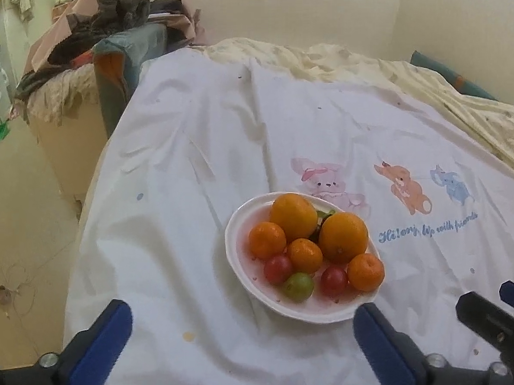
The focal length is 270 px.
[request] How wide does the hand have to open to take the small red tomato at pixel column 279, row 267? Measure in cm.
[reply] 3 centimeters
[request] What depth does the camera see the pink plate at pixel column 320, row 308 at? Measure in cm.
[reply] 27 centimeters
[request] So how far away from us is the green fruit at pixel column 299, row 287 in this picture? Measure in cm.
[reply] 27 centimeters
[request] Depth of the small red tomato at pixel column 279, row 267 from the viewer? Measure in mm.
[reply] 285 millimeters
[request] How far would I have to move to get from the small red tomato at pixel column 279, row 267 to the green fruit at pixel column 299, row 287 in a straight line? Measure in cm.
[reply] 3 centimeters
